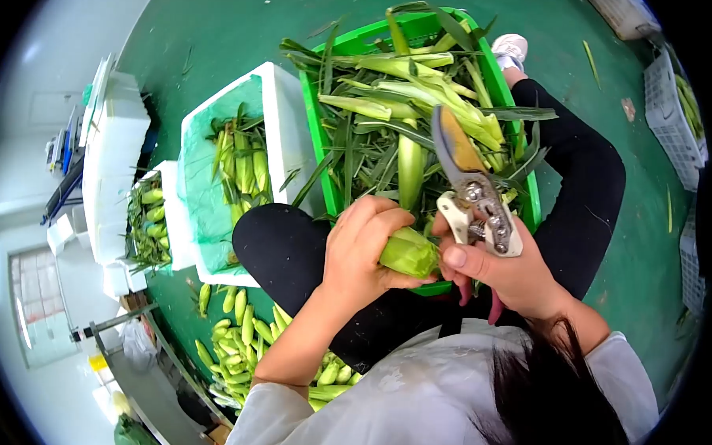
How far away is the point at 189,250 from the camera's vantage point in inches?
28.26

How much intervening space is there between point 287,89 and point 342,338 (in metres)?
0.606

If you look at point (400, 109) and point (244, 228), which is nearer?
point (244, 228)

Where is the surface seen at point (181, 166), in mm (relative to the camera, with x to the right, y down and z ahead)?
(-591, -191, 655)

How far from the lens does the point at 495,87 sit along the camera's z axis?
0.372 metres

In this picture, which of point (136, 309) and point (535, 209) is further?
point (136, 309)

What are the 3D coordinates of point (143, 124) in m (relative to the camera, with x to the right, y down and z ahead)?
(-1.348, -0.637, 1.012)

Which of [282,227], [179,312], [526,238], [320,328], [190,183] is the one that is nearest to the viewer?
[526,238]

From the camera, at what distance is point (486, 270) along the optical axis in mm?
153

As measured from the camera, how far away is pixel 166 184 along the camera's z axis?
2.341 ft

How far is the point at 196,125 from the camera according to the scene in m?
0.655

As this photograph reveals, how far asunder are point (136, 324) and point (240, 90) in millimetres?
2320

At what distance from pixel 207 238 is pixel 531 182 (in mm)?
948

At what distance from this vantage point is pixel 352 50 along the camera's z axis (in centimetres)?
47.8

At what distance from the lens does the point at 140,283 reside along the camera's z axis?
151.0 cm

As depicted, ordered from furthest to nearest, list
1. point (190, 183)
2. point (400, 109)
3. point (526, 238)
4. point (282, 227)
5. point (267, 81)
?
point (190, 183) > point (267, 81) > point (400, 109) > point (282, 227) > point (526, 238)

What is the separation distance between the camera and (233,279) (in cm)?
65.4

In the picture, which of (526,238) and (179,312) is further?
(179,312)

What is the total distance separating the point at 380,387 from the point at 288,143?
546mm

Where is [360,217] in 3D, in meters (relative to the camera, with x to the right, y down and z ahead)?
(0.004, -0.005, 0.221)

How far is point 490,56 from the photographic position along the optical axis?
0.349 metres

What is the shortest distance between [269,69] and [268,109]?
0.115 meters

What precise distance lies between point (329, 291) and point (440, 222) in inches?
5.46
